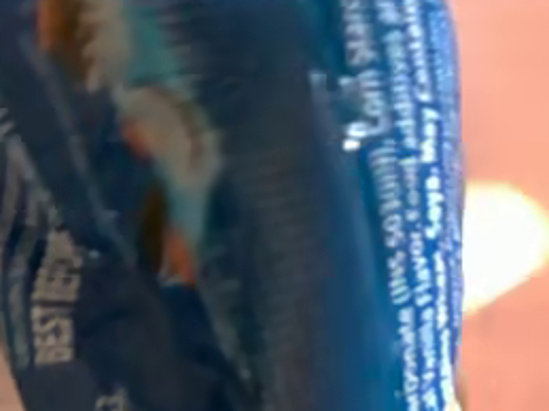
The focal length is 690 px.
(1) Along the viewing direction, how far away is the point at [505, 15] (cm)? Leave out the unit.
Solution: 42.1
(2) Can you measure the point at [480, 45] to the point at [505, 15] (cm)? Leave out the unit.
Solution: 2.3
(3) Can you tell how far the point at [526, 3] is from the camera (cm)? Leave out the unit.
Solution: 42.3
(4) What distance is there between the point at [533, 363] and the point at [490, 378] (cm)? Leave out the unit.
Solution: 2.8
